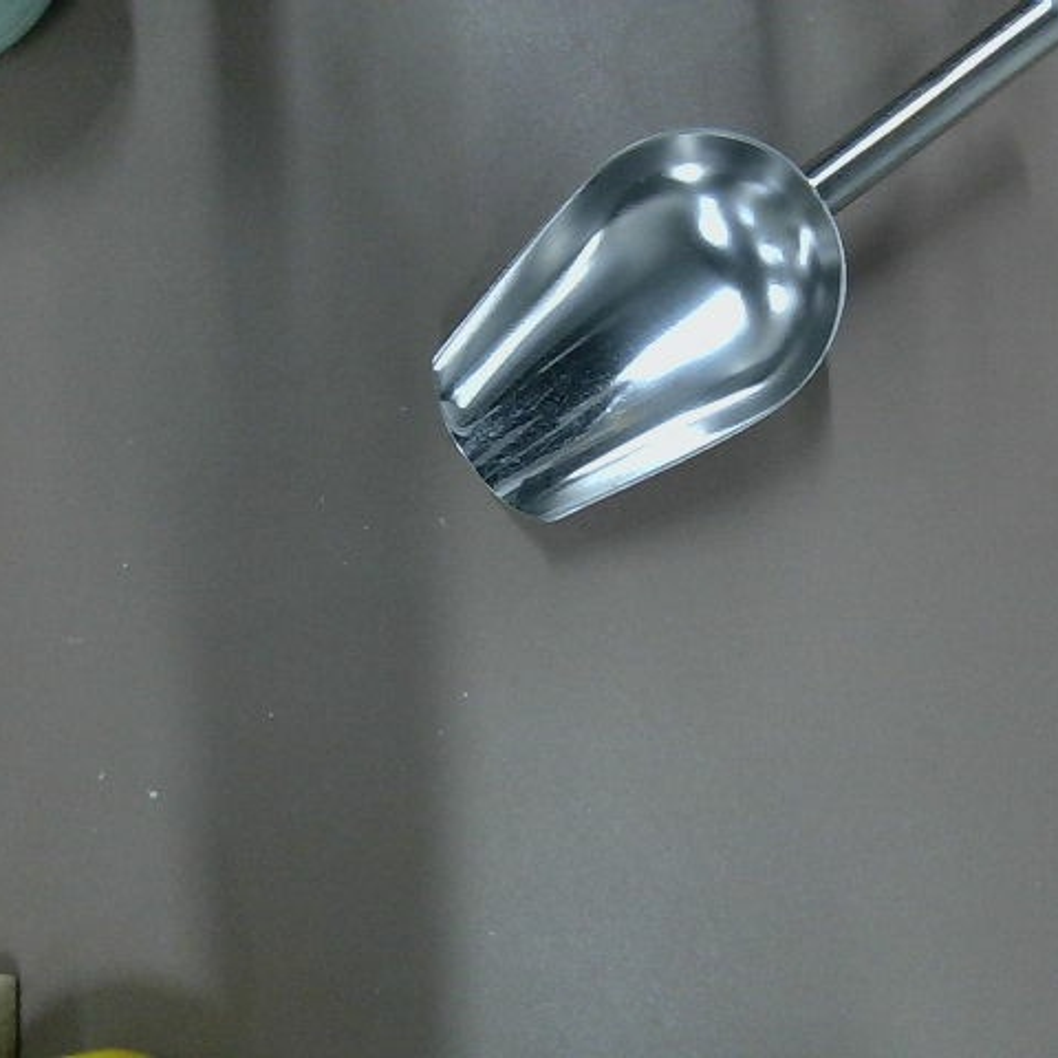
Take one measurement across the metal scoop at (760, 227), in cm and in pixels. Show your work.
Physical size: about 8.0 cm
Opposite edges: (670, 132), (841, 313)
Apparent size = sqrt((841 - 670)^2 + (313 - 132)^2) = 249 px
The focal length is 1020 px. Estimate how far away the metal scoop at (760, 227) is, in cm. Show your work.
Distance = focal length * physical size / apparent size = 1020 * 8.0 / 249 = 32.8 cm
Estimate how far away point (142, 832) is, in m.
0.369
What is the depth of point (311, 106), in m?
0.367
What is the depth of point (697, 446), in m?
0.344
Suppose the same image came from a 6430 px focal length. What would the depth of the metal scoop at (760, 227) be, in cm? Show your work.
Distance = focal length * physical size / apparent size = 6430 * 8.0 / 249 = 206.6 cm
